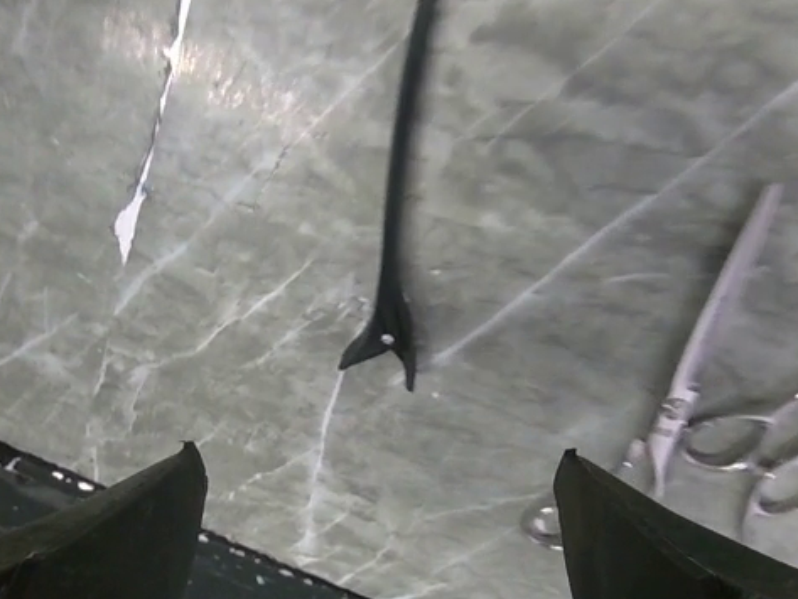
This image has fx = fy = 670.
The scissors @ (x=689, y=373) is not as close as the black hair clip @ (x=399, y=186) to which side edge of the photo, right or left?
left
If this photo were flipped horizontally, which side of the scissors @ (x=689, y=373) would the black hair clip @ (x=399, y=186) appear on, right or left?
right
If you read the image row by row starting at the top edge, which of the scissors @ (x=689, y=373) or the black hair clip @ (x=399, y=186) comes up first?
the black hair clip
